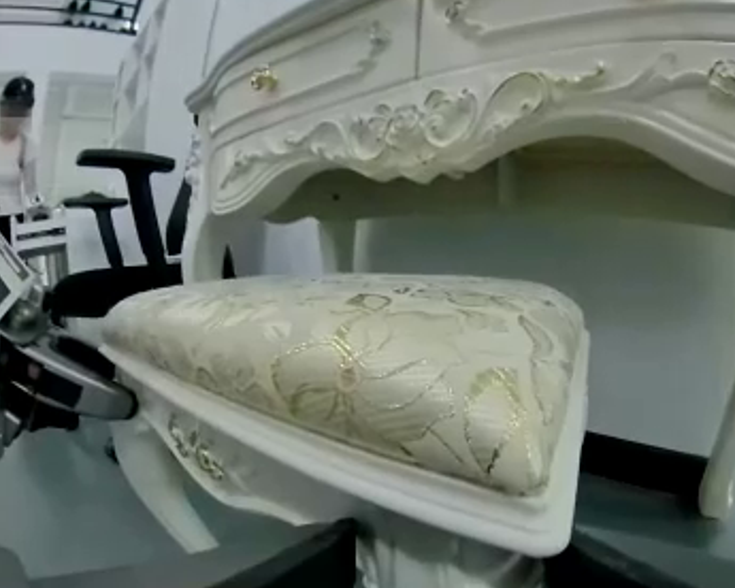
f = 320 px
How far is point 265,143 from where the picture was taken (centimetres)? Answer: 40.9 centimetres
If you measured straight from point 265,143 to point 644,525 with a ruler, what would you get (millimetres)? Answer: 852 millimetres
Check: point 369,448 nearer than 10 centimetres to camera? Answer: yep
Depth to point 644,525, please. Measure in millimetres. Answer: 337 millimetres
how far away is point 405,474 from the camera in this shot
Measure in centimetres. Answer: 6.7 centimetres
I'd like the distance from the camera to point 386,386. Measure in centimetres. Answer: 7.4 centimetres
